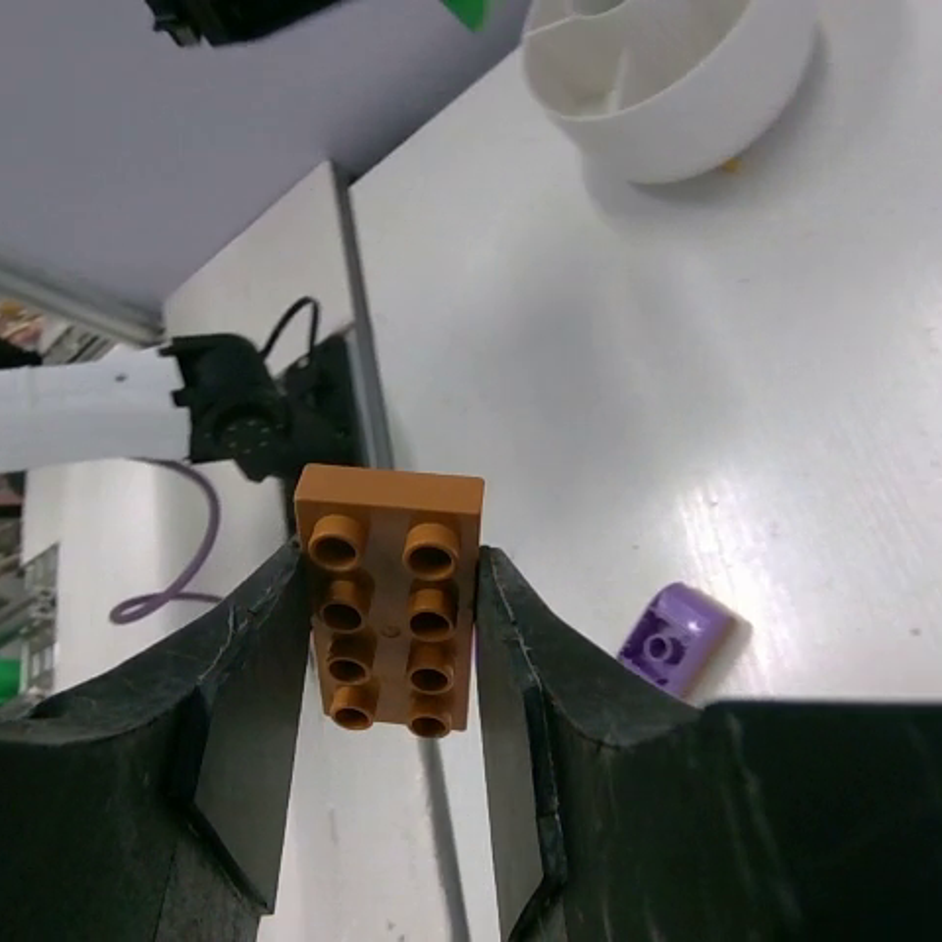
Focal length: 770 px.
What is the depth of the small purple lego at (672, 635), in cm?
37.0
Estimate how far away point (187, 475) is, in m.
0.77
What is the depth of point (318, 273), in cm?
69.3
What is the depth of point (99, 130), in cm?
66.4
